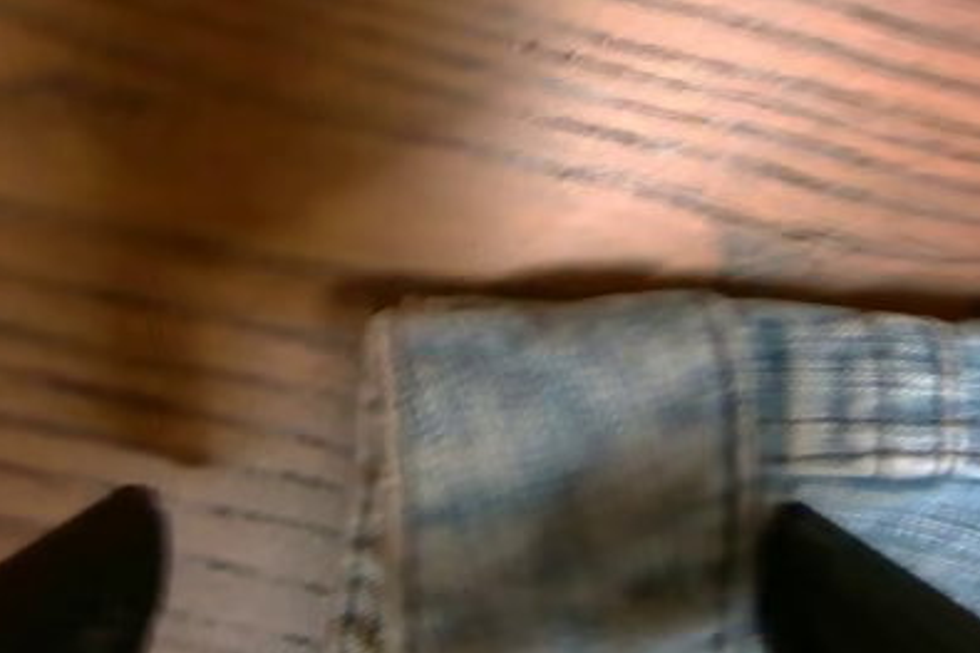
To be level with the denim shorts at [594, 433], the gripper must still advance 0.6cm.
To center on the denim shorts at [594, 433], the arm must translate right.
